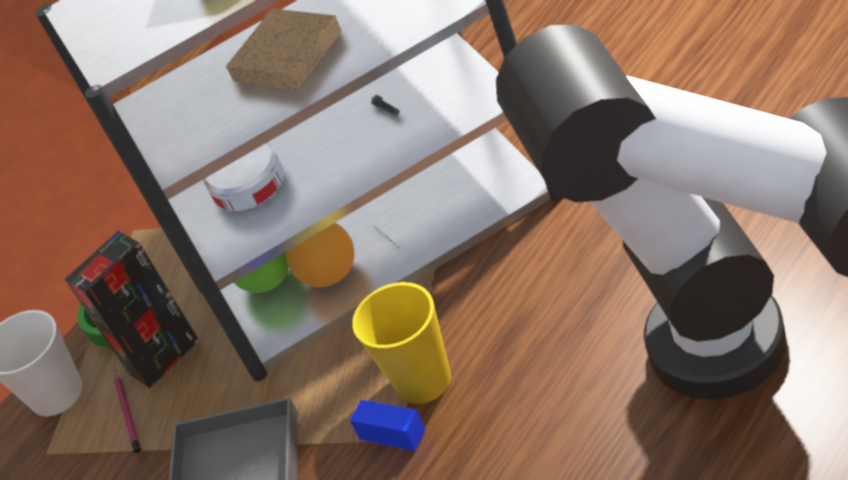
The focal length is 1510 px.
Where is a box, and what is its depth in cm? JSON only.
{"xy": [284, 49], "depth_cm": 154.6}
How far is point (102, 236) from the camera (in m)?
3.372
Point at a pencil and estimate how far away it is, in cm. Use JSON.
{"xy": [127, 413], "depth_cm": 168.4}
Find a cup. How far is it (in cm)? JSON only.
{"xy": [47, 373], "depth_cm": 167.7}
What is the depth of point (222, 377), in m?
1.692
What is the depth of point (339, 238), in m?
1.685
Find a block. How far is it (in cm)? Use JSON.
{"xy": [388, 425], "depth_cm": 152.9}
